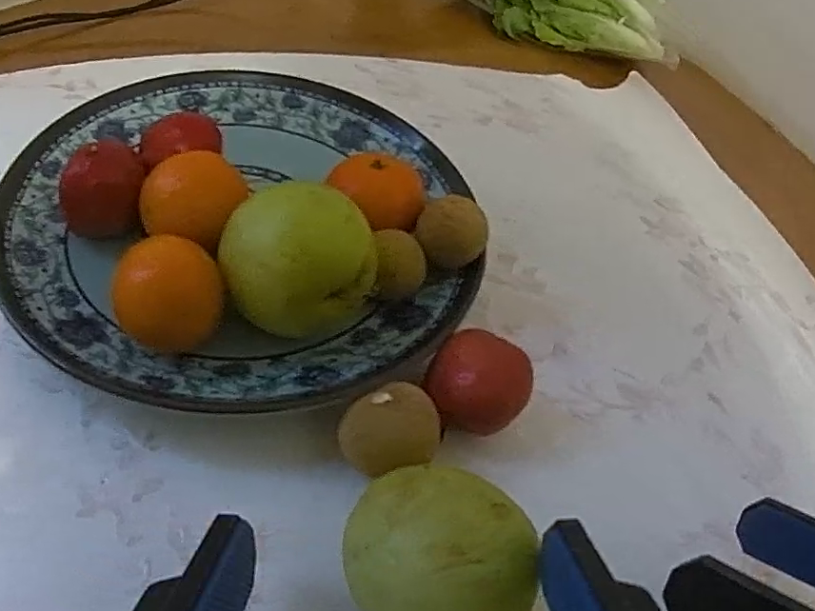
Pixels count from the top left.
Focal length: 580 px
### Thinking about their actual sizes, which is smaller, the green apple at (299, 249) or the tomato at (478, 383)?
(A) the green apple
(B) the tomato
(B)

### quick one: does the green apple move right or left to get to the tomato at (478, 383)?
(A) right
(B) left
(A)

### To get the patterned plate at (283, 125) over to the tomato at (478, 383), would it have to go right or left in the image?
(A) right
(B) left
(A)

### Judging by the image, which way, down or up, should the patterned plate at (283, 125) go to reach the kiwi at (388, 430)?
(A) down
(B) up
(A)

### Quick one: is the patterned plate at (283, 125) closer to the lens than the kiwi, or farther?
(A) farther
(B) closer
(A)

